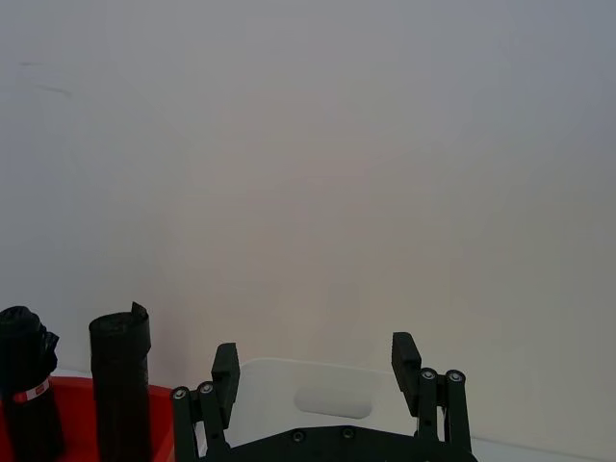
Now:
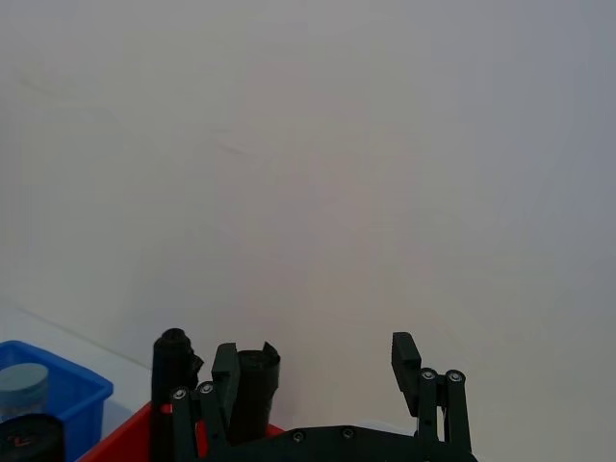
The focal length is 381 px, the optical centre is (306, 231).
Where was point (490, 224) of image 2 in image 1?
[347, 146]
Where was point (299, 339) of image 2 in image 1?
[177, 293]
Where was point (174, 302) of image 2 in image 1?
[27, 279]
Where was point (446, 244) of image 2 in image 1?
[308, 172]
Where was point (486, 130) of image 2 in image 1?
[332, 46]
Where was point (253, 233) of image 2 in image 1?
[104, 186]
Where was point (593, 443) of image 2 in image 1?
[451, 333]
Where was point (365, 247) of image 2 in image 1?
[229, 186]
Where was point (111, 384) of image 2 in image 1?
out of view
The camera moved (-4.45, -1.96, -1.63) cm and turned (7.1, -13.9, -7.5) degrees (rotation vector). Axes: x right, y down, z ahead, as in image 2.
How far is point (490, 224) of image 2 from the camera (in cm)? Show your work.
In image 1: (347, 146)
Lens distortion: small
Without the rotation = (347, 146) rotated by (-7.1, 13.9, 7.5) degrees = (451, 203)
Shift in x = 451 − 490 = -39 px
Pixels from centre = 451 − 306 = 145 px
Depth = (focal length × move right − pixels from centre × move ahead) / shift = (381 × (-4.45) − 145 × (-1.63)) / (-39) = (-1695.45 − (-236.35)) / (-39) = -1459.1 / (-39) = 37.4 cm
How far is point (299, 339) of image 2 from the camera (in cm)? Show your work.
In image 1: (177, 293)
Lens distortion: small
Without the rotation = (177, 293) rotated by (-7.1, 13.9, 7.5) degrees = (262, 327)
Shift in x = 262 − 299 = -37 px
Pixels from centre = 262 − 306 = -44 px
Depth = (focal length × move right − pixels from centre × move ahead) / shift = (381 × (-4.45) − (-44) × (-1.63)) / (-37) = (-1695.45 − 71.72) / (-37) = -1767.17 / (-37) = 47.8 cm
